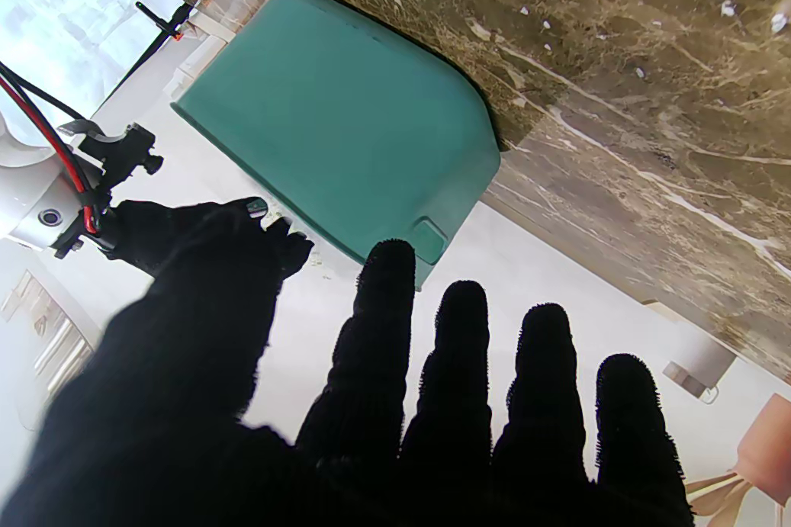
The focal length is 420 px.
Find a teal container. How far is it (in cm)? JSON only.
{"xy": [343, 116], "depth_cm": 28.6}
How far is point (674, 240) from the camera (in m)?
0.303
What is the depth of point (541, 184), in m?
0.391
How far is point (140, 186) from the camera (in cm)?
86.8
